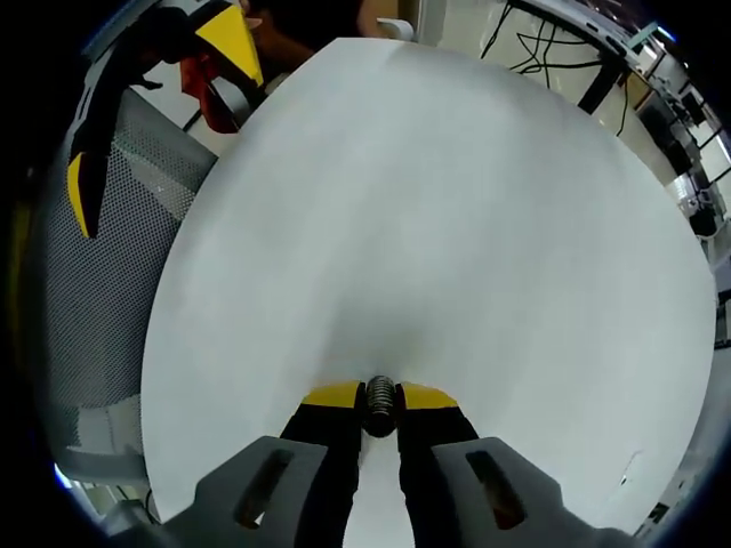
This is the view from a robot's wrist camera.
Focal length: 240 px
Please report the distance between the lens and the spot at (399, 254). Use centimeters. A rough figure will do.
Roughly 15 cm

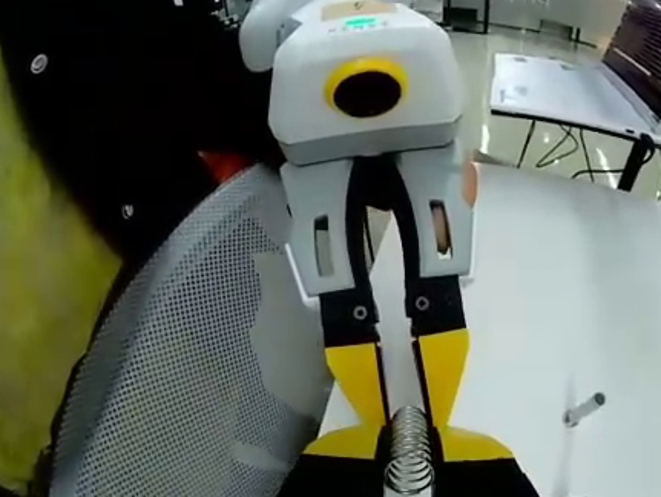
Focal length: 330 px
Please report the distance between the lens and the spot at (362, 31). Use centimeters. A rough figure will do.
Roughly 8 cm

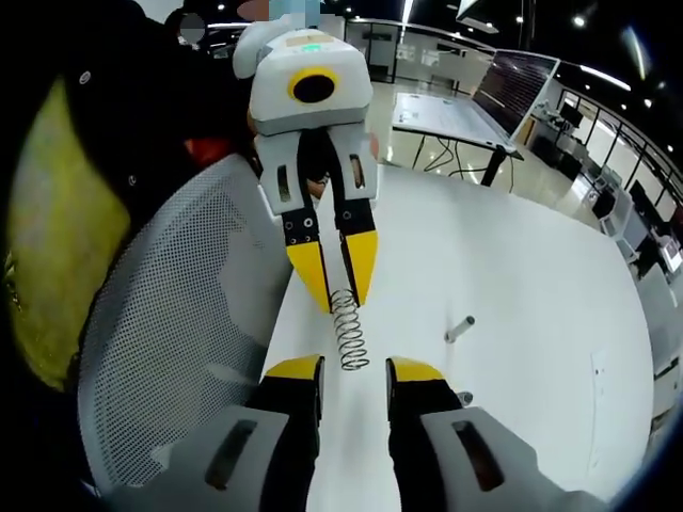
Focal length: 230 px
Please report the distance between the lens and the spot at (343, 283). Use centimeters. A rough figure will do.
Roughly 31 cm

